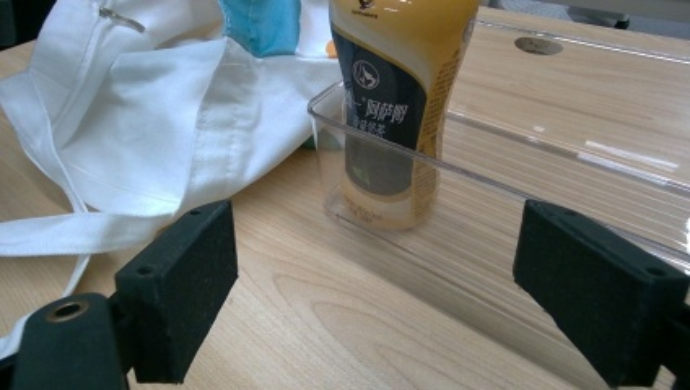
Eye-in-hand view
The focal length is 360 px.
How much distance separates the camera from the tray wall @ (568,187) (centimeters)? 24.0
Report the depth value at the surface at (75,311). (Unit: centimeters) 6.0
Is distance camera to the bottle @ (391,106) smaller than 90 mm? No
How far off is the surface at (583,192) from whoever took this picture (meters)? 0.236
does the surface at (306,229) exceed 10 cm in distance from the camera Yes
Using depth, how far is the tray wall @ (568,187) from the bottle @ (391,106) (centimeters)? 15.8
